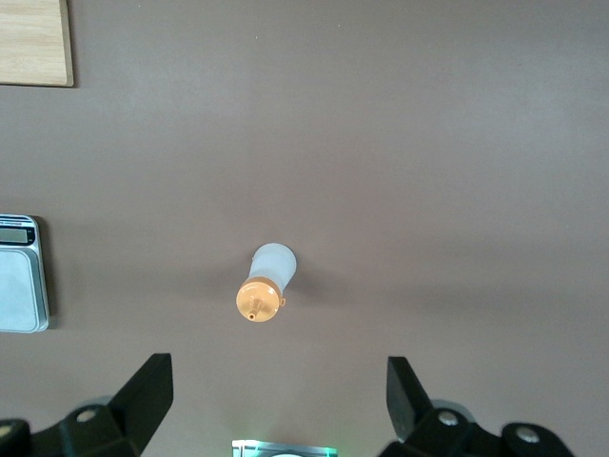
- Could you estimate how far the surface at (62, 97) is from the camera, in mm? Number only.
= 560
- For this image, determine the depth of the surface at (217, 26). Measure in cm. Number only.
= 52.5
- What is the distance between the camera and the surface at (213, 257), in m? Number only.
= 0.604
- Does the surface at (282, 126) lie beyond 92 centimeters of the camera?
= no
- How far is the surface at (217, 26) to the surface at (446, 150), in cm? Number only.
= 38.0
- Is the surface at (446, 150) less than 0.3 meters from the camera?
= no
